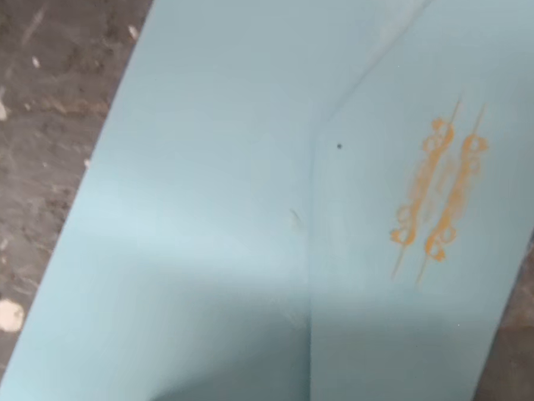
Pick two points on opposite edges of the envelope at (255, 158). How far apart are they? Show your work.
Real size ≈ 11.1 cm
Opposite edges: (111, 106), (524, 256)
Size in the image = √((524 - 111)² + (256 - 106)²) = 439 px
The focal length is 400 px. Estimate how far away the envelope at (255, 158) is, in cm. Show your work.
Depth = focal length · real size / size in the image = 400 · 11.1 / 439 = 10.1 cm
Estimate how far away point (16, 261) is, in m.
0.104
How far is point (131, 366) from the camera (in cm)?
10.0
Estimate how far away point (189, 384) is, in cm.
9.9
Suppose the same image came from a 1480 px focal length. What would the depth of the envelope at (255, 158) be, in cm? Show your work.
Depth = focal length · real size / size in the image = 1480 · 11.1 / 439 = 37.4 cm
